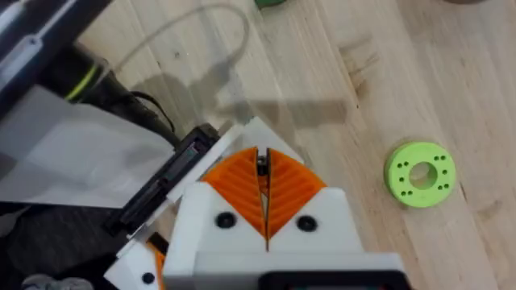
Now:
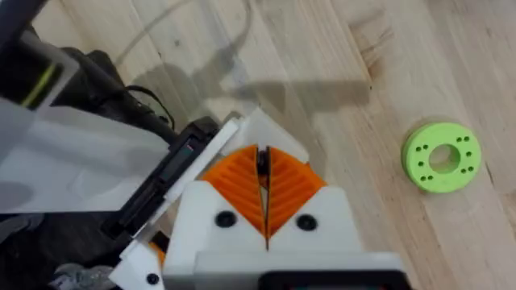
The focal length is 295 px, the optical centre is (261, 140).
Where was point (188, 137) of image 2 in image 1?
[193, 140]
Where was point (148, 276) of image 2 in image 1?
[144, 276]
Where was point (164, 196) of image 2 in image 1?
[167, 196]
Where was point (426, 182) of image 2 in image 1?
[406, 197]
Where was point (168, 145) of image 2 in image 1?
[172, 147]
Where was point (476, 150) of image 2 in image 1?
[451, 168]
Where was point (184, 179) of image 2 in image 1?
[185, 180]
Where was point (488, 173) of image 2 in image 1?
[462, 191]
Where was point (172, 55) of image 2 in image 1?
[171, 66]
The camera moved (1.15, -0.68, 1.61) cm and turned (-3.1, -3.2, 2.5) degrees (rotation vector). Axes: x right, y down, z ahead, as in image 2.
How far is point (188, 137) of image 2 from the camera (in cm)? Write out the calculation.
Same point in image 1: (193, 140)
Lens distortion: small
Without the rotation = (193, 140) rotated by (3.1, 3.2, -2.5) degrees = (210, 127)
Shift in x = 210 − 188 = 22 px
Pixels from centre = 210 − 261 = -51 px
Depth = (focal length × move right − pixels from centre × move ahead) / shift = (295 × 1.15 − (-51) × 1.61) / 22 = (339.25 − (-82.11)) / 22 = 421.36 / 22 = 19.2 cm
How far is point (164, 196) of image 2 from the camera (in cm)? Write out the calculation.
Same point in image 1: (167, 196)
Lens distortion: small
Without the rotation = (167, 196) rotated by (3.1, 3.2, -2.5) degrees = (188, 182)
Shift in x = 188 − 164 = 24 px
Pixels from centre = 188 − 261 = -73 px
Depth = (focal length × move right − pixels from centre × move ahead) / shift = (295 × 1.15 − (-73) × 1.61) / 24 = (339.25 − (-117.53)) / 24 = 456.78 / 24 = 19.0 cm
